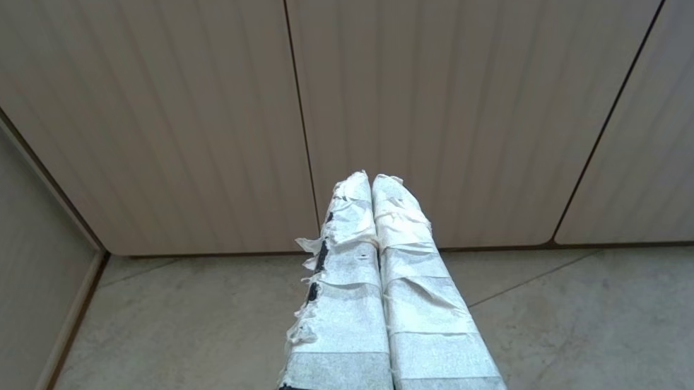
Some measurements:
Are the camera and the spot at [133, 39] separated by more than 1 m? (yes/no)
no
